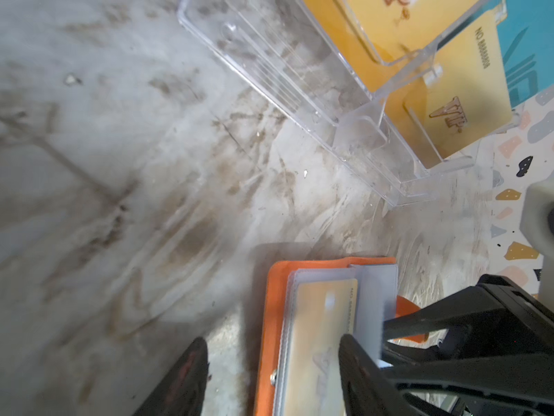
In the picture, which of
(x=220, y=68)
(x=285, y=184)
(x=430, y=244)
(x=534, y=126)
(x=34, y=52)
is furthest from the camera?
(x=534, y=126)

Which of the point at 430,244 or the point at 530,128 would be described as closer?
the point at 430,244

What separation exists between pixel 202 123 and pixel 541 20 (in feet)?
0.585

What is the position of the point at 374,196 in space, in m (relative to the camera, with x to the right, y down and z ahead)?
(0.077, -0.008, 0.188)

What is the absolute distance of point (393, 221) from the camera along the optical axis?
21.1 centimetres

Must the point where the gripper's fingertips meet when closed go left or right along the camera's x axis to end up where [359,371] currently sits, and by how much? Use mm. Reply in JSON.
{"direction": "right", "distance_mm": 28}

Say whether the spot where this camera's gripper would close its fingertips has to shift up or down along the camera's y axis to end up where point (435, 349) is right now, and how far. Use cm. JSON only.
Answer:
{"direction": "down", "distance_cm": 3.4}

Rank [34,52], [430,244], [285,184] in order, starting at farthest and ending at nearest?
1. [430,244]
2. [285,184]
3. [34,52]

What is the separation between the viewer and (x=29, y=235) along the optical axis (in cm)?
6.4

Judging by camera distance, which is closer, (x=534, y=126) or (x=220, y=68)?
(x=220, y=68)

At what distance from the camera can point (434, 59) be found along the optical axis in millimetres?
124

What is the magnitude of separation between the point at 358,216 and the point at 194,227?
0.123m

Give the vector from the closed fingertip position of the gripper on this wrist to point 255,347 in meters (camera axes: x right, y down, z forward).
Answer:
(-0.008, 0.010, 0.021)

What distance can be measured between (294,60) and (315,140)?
41 mm

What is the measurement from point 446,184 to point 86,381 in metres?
0.375

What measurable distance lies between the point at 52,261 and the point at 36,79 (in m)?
0.049

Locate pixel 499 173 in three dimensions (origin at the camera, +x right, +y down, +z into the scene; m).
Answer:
(0.528, -0.076, 0.569)

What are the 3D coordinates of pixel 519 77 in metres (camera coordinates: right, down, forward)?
(0.150, -0.075, 0.151)

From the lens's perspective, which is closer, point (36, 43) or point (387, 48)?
point (36, 43)

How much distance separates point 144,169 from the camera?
0.083m

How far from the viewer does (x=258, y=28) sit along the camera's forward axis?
0.377ft

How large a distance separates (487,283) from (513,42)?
13.3 centimetres

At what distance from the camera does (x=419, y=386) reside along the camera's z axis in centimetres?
11.1

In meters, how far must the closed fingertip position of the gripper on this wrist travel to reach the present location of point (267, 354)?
0.015

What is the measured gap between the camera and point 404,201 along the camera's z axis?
0.738 ft

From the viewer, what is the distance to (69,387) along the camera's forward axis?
0.068 meters

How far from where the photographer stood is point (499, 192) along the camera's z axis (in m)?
0.568
